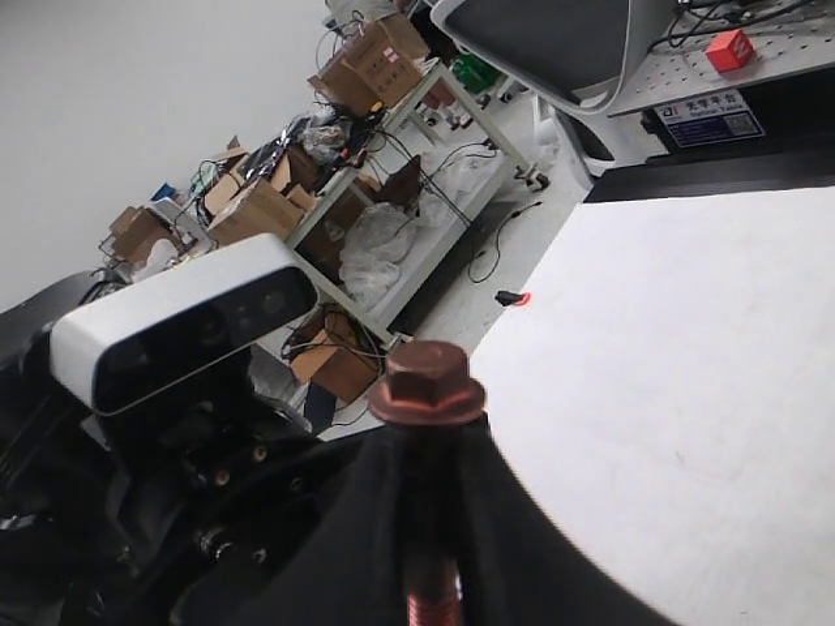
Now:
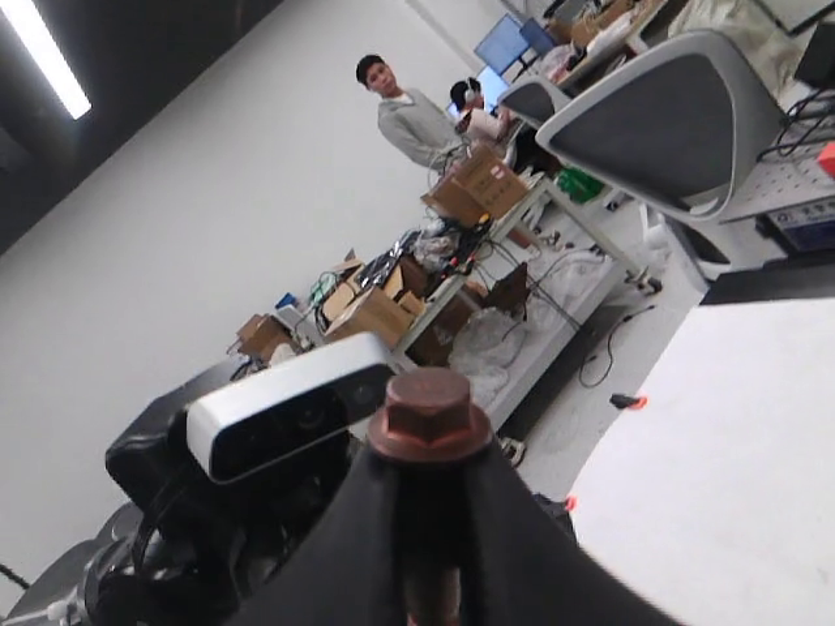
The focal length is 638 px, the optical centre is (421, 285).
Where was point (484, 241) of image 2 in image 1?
[377, 132]
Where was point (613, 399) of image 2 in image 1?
[499, 296]
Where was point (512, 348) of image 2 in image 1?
[404, 244]
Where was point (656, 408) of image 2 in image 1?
[539, 304]
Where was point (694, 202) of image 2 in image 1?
[585, 95]
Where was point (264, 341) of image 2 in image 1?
[140, 235]
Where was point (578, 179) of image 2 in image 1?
[474, 67]
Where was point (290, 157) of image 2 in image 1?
[159, 28]
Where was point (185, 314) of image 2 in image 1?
[47, 206]
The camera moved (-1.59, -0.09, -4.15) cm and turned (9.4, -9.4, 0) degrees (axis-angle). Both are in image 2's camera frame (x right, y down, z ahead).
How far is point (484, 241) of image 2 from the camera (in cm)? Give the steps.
Same point in image 1: (377, 132)
Lens distortion: small
Without the rotation = (377, 132) rotated by (-9.4, 9.4, 0) degrees = (482, 239)
Shift in x = 482 - 484 = -2 px, too small to triangulate
Depth by eye ~ 266.1 cm
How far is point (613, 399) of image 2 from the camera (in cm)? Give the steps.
Same point in image 1: (499, 296)
Lens distortion: small
Without the rotation = (499, 296) rotated by (-9.4, 9.4, 0) degrees = (611, 404)
Shift in y = 404 - 399 = 5 px, too small to triangulate
Depth by eye ~ 86.9 cm
